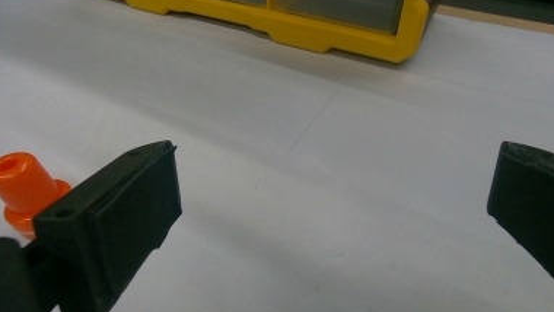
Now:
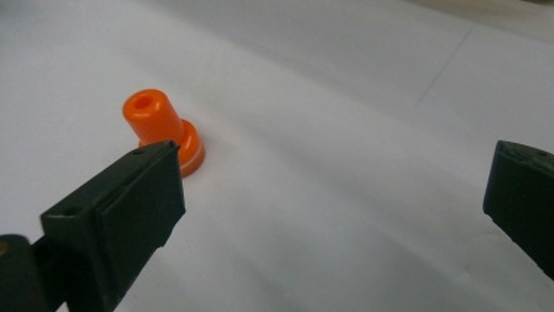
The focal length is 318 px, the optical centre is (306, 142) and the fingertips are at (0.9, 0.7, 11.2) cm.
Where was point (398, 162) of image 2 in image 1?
[268, 205]
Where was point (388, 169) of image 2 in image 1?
[258, 212]
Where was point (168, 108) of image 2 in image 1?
[36, 169]
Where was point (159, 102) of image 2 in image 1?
[26, 163]
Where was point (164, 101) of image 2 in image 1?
[31, 162]
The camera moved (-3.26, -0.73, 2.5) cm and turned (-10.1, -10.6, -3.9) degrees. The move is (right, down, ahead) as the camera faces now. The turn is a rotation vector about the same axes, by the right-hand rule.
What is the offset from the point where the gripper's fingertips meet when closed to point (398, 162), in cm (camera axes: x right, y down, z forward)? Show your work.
Match in image 1: (268, 205)
Lens distortion: small
Corrected for the turn = (268, 205) rotated by (10.1, 10.6, 3.9) degrees = (325, 147)
Disparity in x = 325 - 398 = -73 px
Pixels from centre = 325 - 306 = 19 px
Depth = (focal length * move right - pixels from centre * move ahead) / disparity = (318 * (-3.26) - 19 * 2.5) / (-73) = (-1036.68 - 47.5) / (-73) = -1084.18 / (-73) = 14.9 cm
Right of the camera = (x - centre x) * depth / focal length = (398 - 306) * 14.9 / 318 = 4.3 cm
Down from the camera = (y - centre y) * depth / focal length = (162 - 142) * 14.9 / 318 = 0.9 cm
Offset = (right, down, depth) - fingertips = (4.3, 0.9, 14.9) - (0.9, 0.7, 11.2) = (3.4, 0.2, 3.7) cm
Between the fingers? no
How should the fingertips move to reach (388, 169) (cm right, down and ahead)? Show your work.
Match in image 1: (258, 212)
Lens distortion: small
Corrected for the turn = (258, 212) rotated by (10.1, 10.6, 3.9) degrees = (315, 153)
Disparity in x = 315 - 388 = -73 px
Pixels from centre = 315 - 306 = 9 px
Depth = (focal length * move right - pixels from centre * move ahead) / disparity = (318 * (-3.26) - 9 * 2.5) / (-73) = (-1036.68 - 22.5) / (-73) = -1059.18 / (-73) = 14.5 cm
Right of the camera = (x - centre x) * depth / focal length = (388 - 306) * 14.5 / 318 = 3.7 cm
Down from the camera = (y - centre y) * depth / focal length = (169 - 142) * 14.5 / 318 = 1.2 cm
Offset = (right, down, depth) - fingertips = (3.7, 1.2, 14.5) - (0.9, 0.7, 11.2) = (2.8, 0.5, 3.3) cm
Between the fingers? no
